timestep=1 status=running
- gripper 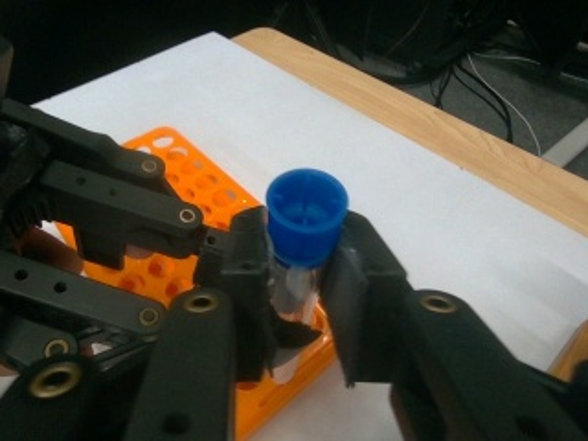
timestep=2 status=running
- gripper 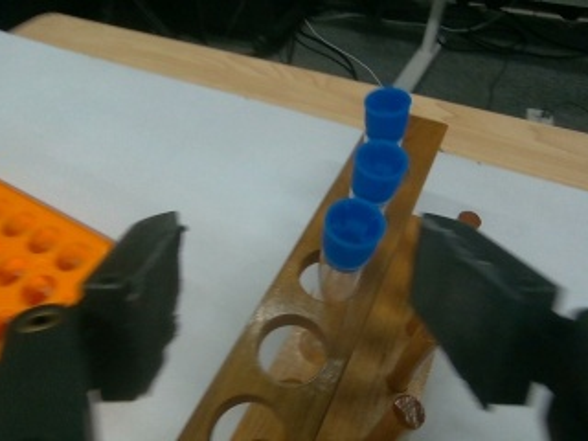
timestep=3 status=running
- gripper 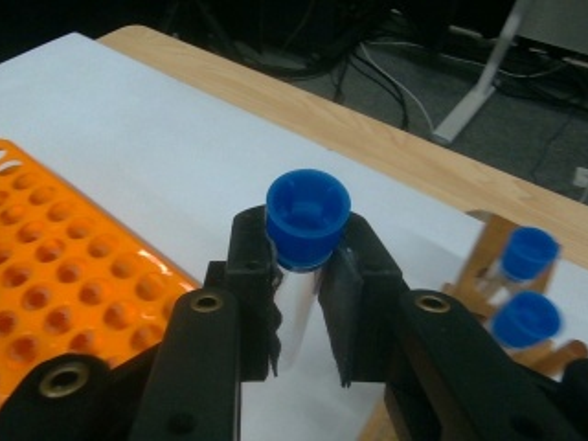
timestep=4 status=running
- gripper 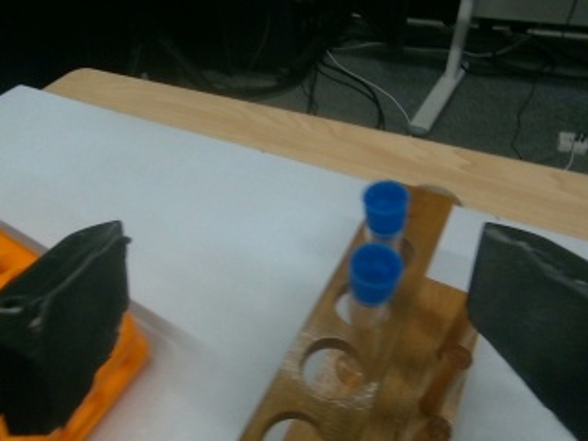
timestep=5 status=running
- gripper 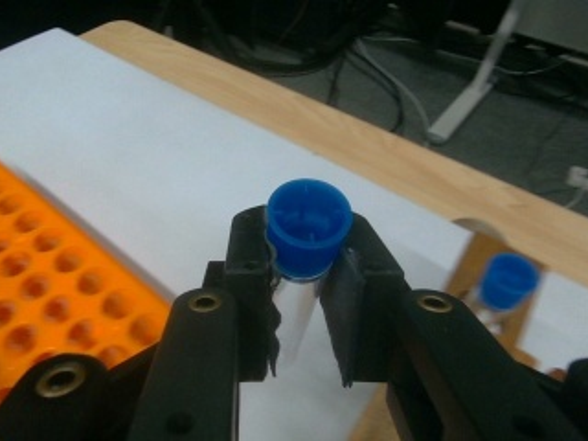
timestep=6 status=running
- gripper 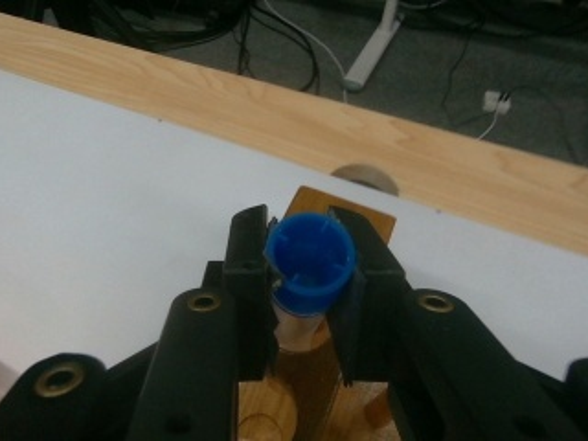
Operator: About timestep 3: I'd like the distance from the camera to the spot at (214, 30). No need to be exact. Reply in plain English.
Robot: The camera is 1436 mm from the spot at (214, 30).
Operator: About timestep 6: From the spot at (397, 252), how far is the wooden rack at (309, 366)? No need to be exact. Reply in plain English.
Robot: My estimate is 152 mm.
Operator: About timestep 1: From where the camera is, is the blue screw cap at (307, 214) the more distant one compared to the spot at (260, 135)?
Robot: no
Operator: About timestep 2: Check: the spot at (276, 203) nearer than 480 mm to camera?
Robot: yes
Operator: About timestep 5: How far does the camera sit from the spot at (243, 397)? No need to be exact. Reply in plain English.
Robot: About 229 mm.
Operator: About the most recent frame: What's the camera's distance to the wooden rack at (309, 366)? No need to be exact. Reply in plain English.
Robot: Approximately 88 mm.
